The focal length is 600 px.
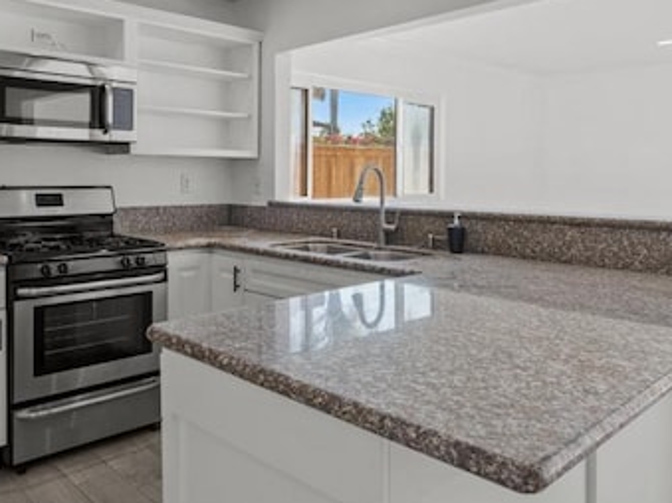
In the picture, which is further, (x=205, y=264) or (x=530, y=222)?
(x=205, y=264)

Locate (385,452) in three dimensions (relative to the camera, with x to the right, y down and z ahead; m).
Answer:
(0.07, 0.29, 0.94)

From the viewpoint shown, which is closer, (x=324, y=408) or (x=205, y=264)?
(x=324, y=408)

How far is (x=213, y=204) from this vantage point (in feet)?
13.5

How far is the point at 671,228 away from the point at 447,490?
172cm

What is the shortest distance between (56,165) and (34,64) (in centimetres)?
68

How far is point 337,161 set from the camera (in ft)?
16.4

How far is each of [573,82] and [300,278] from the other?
19.0 feet

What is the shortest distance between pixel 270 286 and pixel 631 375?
6.71 feet

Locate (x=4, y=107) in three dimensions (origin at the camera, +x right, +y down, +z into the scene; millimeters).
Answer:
(-1575, -680, 2638)

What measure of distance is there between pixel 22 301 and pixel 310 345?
5.85 feet

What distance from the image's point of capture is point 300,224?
373cm

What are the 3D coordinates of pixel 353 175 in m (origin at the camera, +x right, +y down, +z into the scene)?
(0.13, -0.66, 5.21)

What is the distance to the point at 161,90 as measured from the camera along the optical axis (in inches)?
143

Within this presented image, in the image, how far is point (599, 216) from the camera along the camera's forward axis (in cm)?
263

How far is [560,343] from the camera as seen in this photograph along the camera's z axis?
137 cm

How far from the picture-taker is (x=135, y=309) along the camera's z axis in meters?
2.92

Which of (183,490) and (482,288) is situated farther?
(482,288)

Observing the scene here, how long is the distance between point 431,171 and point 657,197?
290 cm

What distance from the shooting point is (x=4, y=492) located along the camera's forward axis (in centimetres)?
239

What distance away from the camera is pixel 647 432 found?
1952mm

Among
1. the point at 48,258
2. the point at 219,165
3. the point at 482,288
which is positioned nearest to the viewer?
the point at 482,288

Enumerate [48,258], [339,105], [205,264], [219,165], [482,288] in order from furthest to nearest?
[339,105] → [219,165] → [205,264] → [48,258] → [482,288]
